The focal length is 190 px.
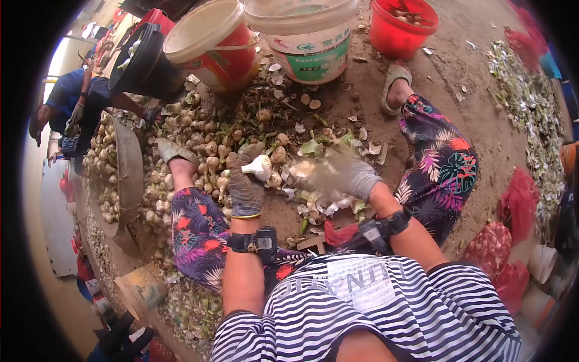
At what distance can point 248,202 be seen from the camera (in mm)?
340

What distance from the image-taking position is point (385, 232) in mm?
319

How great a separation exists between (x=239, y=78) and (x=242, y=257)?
63.5 centimetres

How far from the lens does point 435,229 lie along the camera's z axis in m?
0.30

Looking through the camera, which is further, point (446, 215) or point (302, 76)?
point (302, 76)

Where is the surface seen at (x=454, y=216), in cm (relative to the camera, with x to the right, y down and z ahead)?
(28.9, 5.9, 27.7)

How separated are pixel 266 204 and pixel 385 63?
76.4 centimetres

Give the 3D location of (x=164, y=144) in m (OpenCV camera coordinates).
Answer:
(-0.573, -0.170, 0.573)

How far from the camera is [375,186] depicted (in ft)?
1.08

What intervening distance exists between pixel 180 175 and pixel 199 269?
368 millimetres

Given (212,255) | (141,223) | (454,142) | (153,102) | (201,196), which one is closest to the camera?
(454,142)

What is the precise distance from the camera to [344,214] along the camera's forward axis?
26.26 inches

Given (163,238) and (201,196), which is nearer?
(201,196)

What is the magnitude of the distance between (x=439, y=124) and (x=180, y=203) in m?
0.76

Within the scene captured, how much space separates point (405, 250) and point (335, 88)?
60.2 cm

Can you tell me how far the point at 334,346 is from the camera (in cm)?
13.5

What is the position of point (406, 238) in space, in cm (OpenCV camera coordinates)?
(18.4, 9.6, 29.8)

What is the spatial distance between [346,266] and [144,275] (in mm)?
1265

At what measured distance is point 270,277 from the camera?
42.3 cm

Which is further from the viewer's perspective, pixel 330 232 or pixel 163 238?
pixel 163 238

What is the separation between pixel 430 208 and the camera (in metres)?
0.30

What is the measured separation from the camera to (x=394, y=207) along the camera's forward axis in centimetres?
31.2

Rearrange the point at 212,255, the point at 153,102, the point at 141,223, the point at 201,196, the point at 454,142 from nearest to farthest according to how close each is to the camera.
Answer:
the point at 454,142 < the point at 212,255 < the point at 201,196 < the point at 153,102 < the point at 141,223
